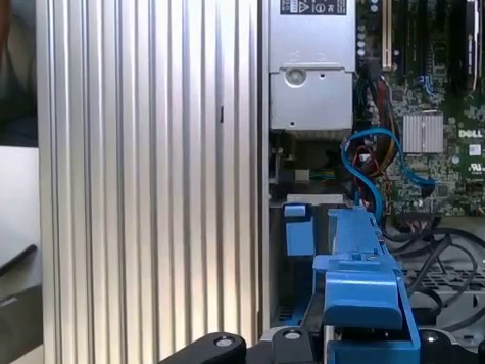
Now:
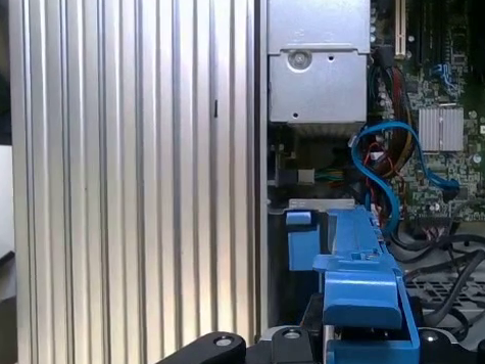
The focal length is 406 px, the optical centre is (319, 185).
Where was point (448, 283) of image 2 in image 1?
[430, 271]
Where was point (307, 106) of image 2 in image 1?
[302, 116]
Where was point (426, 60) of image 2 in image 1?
[410, 72]
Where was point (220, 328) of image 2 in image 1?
[225, 315]
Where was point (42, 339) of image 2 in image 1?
[65, 322]
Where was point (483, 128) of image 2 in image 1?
[461, 132]
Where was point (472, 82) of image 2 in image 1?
[451, 91]
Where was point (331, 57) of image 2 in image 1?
[322, 75]
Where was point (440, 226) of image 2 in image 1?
[423, 220]
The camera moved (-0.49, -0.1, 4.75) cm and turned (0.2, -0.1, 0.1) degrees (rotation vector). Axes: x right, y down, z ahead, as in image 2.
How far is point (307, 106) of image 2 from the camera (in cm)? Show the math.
Same point in image 1: (302, 116)
Lens distortion: small
Without the rotation = (302, 116) rotated by (-0.2, 0.1, -0.1) degrees = (303, 117)
Disparity in y = 117 - 106 = 11 px
Pixels from centre = 117 - 185 = -68 px
Depth = (focal length × move down - pixels from centre × move ahead) / disparity = (406 × (-0.1) - (-68) × 4.75) / 11 = (-40.6 - (-323)) / 11 = 282.4 / 11 = 25.7 cm
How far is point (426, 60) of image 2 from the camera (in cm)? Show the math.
Same point in image 1: (410, 72)
Lens distortion: small
Without the rotation = (410, 72) rotated by (-0.2, 0.1, -0.1) degrees = (410, 73)
Disparity in x = 410 - 426 = -16 px
Pixels from centre = 410 - 319 = 91 px
Depth = (focal length × move right - pixels from centre × move ahead) / disparity = (406 × (-0.49) - 91 × 4.75) / (-16) = (-198.94 - 432.25) / (-16) = -631.19 / (-16) = 39.4 cm
